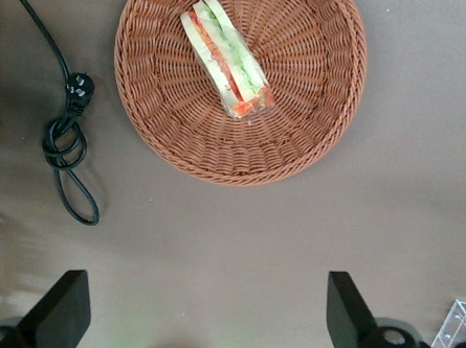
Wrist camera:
in-plane offset from the gripper's centerline to the round reddish-brown basket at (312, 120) (millimeters; positive means right and up) = (105, 27)
in-hand camera vertical offset from the gripper axis to the sandwich (millimeters; positive means up) = 101
